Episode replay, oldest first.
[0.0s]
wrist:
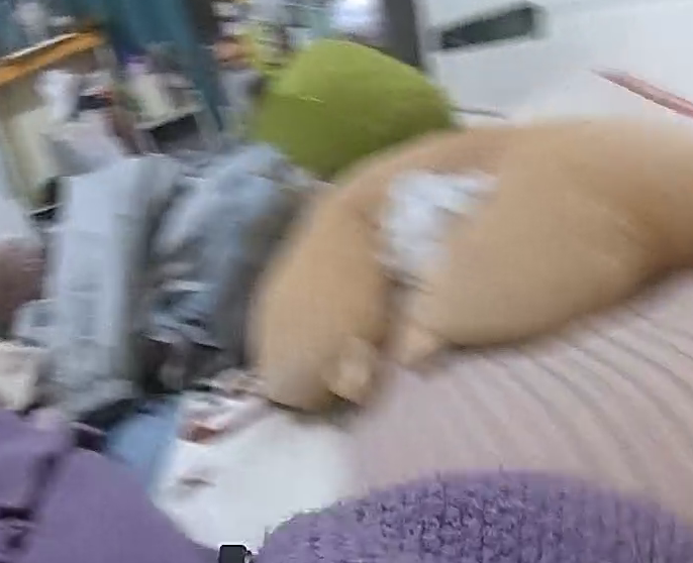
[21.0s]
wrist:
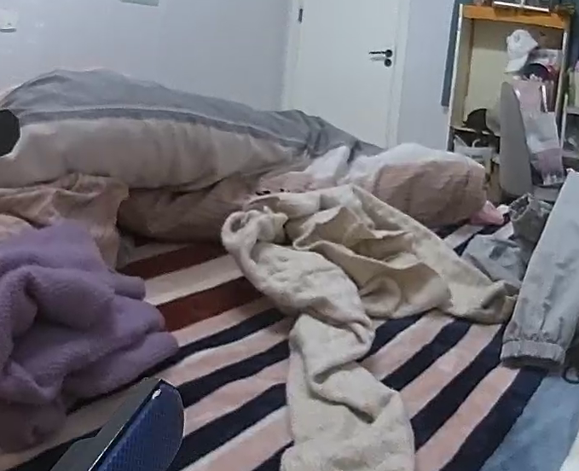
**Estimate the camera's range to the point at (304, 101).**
around 3793 mm

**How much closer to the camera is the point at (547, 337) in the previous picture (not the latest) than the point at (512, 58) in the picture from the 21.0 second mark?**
2257 mm

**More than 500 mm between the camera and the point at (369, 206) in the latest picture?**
yes

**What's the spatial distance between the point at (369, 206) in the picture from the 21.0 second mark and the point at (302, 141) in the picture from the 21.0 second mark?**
around 242 mm

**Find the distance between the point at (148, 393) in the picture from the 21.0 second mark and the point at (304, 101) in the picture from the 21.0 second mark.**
around 3821 mm

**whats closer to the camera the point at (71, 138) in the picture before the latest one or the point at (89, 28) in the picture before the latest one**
the point at (71, 138) in the picture before the latest one

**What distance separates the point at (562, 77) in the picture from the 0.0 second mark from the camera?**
around 814 mm

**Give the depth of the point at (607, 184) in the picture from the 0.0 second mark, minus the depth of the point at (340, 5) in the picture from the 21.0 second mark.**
-3128 mm

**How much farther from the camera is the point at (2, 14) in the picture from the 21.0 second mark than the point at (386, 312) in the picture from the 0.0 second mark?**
1667 mm

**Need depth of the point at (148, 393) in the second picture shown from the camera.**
around 111 mm

